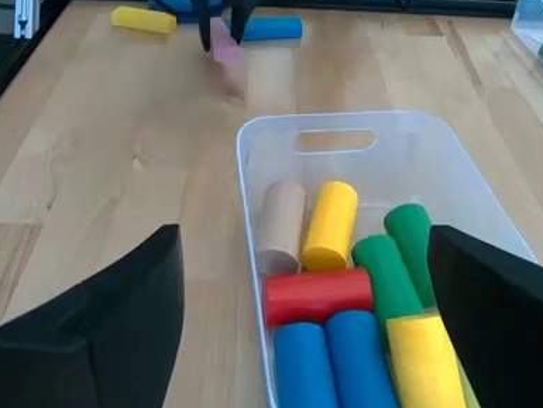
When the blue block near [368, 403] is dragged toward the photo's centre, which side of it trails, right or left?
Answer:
right
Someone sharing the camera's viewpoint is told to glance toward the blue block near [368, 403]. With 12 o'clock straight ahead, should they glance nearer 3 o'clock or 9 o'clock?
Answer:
3 o'clock
